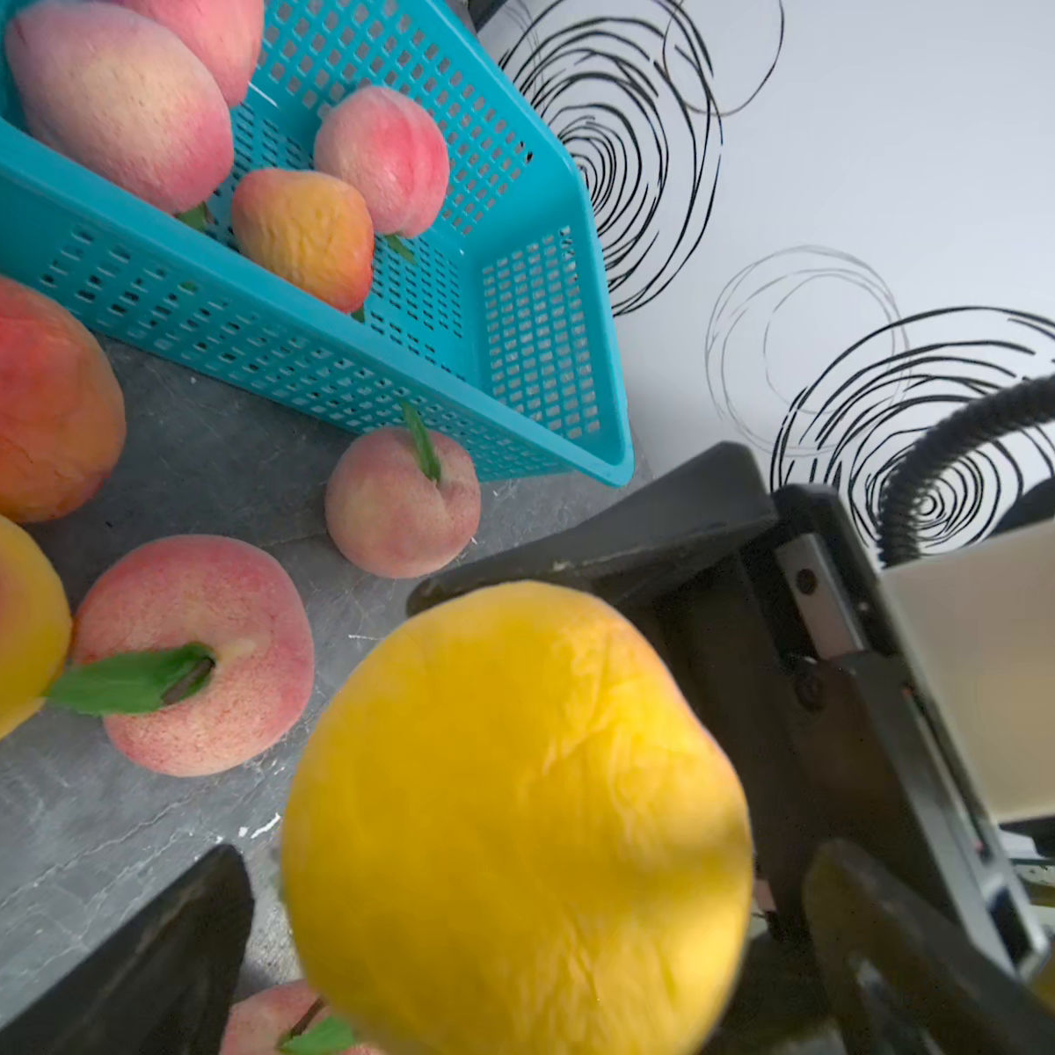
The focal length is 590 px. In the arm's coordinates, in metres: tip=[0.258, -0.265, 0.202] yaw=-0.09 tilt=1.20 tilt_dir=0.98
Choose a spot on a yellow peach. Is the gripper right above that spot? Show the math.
Yellow peach: at (511, 823)
Going straight down, the gripper lands at: (527, 867)
Error right in the image ≈ -0.021 m
Error up in the image ≈ 0.005 m
Image right, in the arm's axes = (cos(yaw), sin(yaw)) = (cos(-0.09), sin(-0.09)) = (0.996, -0.090)
Image up, in the arm's axes = (-sin(yaw), cos(yaw)) = (0.090, 0.996)
Move = error right × image right + error up × image up = -0.021 × (0.996, -0.090) + 0.005 × (0.090, 0.996) = (-0.020, 0.007) m
New position = tip + move = (0.258, -0.265) + (-0.020, 0.007) = (0.238, -0.258) m
Length of the move = √((-0.020)² + 0.007²) = 0.021 m
Lined up (within 0.02 m)? 0.021 ≥ 0.02, so no
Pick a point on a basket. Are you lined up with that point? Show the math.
Basket: at (272, 348)
Going straight down, the gripper lands at: (527, 867)
Error right in the image ≈ -0.007 m
Error up in the image ≈ 0.182 m
Image right, in the arm's axes = (cos(yaw), sin(yaw)) = (cos(-0.09), sin(-0.09)) = (0.996, -0.090)
Image up, in the arm's axes = (-sin(yaw), cos(yaw)) = (0.090, 0.996)
Move = error right × image right + error up × image up = -0.007 × (0.996, -0.090) + 0.182 × (0.090, 0.996) = (0.009, 0.182) m
New position = tip + move = (0.258, -0.265) + (0.009, 0.182) = (0.267, -0.083) m
Length of the move = √(0.009² + 0.182²) = 0.182 m
Lined up (within 0.02 m)? 0.182 ≥ 0.02, so no
